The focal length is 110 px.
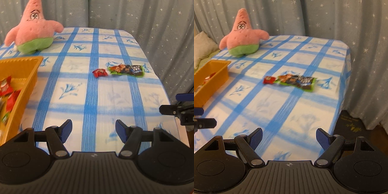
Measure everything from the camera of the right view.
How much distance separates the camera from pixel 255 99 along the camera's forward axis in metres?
0.286

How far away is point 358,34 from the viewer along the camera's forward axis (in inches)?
17.57

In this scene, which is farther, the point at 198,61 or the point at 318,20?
the point at 198,61

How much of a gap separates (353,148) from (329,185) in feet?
0.161

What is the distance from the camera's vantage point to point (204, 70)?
40.1cm

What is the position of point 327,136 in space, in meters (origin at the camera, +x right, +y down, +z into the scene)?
(0.035, 0.037, 0.098)

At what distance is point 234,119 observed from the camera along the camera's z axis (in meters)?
0.250

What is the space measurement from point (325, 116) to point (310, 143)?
0.069 meters

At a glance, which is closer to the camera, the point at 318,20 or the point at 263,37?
the point at 263,37

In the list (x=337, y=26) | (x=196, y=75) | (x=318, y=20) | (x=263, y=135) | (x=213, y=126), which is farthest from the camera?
(x=318, y=20)

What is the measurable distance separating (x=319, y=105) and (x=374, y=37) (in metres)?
0.570

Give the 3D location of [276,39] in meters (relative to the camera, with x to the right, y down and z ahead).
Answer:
(-0.084, -0.337, 0.592)

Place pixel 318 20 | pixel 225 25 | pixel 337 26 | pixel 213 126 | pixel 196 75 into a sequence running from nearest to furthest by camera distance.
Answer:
1. pixel 213 126
2. pixel 196 75
3. pixel 337 26
4. pixel 318 20
5. pixel 225 25

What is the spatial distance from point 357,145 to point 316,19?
2.285 feet

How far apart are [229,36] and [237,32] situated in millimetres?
48

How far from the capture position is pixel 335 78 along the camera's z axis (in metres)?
0.298

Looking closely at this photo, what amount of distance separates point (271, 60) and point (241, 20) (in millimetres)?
264

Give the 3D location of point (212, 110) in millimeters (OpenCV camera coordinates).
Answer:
(-244, 37, 282)

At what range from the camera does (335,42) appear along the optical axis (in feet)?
1.607

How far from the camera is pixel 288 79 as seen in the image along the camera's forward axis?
28.8cm

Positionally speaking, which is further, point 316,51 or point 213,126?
point 316,51

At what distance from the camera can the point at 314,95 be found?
26.7cm

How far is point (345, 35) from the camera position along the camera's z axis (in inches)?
19.58
